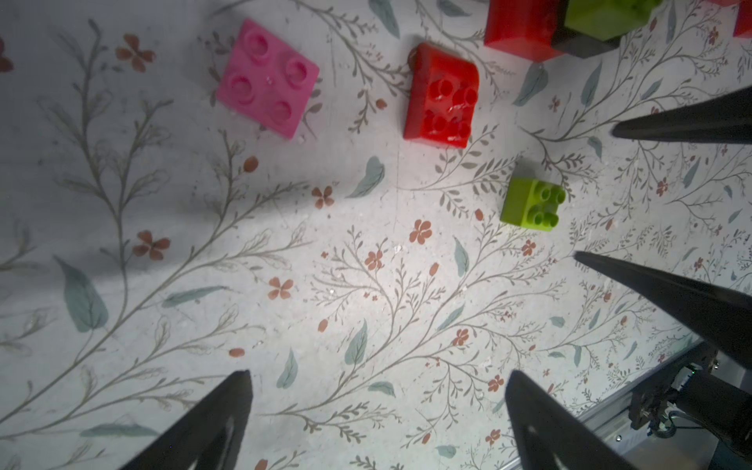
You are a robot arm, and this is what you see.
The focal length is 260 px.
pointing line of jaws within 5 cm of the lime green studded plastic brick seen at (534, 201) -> Nope.
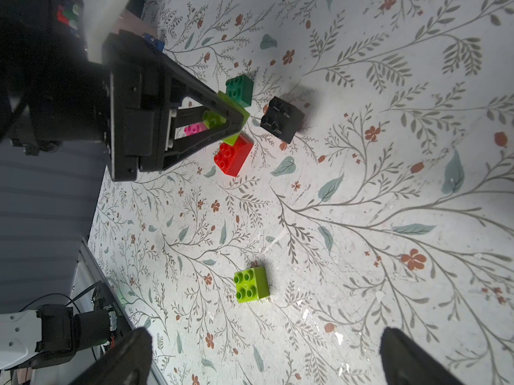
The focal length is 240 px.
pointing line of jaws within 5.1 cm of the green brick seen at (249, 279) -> Nope.
